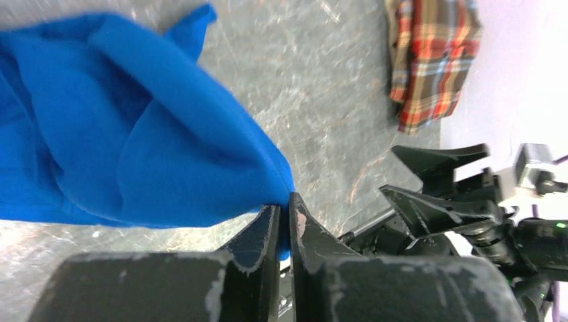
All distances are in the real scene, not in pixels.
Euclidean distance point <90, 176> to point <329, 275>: 9.7 inches
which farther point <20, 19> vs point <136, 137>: point <20, 19>
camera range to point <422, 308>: 1.2 inches
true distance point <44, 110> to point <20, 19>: 3.3 inches
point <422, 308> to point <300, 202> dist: 3.8 inches
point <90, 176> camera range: 8.7 inches
